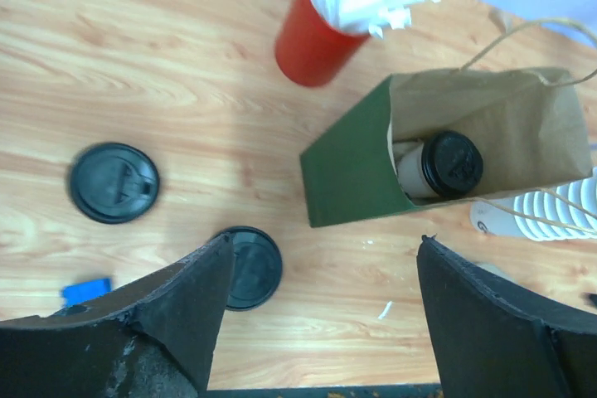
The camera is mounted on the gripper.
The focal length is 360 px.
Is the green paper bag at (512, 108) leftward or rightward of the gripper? right
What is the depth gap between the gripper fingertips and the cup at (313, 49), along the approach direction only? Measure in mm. 350 mm
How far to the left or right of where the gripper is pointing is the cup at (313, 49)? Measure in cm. left: 1.9 cm
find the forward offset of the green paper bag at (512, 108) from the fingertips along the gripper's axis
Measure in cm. 26.5 cm
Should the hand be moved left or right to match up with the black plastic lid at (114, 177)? left
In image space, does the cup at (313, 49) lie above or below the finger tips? above
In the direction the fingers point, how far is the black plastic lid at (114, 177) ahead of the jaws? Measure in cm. 19.7 cm
